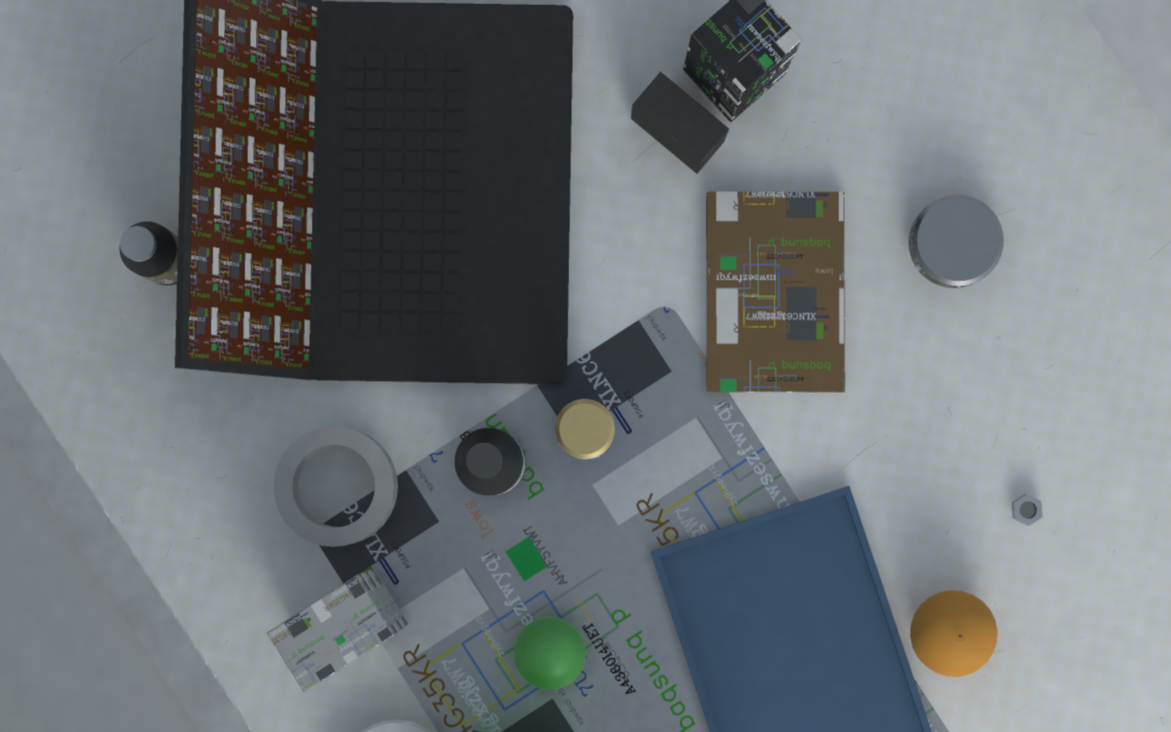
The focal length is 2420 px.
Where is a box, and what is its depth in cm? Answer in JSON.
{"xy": [338, 629], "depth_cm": 208.5}
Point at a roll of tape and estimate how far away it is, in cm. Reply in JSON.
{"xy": [291, 481], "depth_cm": 221.8}
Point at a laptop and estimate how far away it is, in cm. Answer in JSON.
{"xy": [375, 190], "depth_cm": 226.7}
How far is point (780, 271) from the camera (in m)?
2.264
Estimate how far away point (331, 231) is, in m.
2.265
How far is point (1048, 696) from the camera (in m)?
2.256
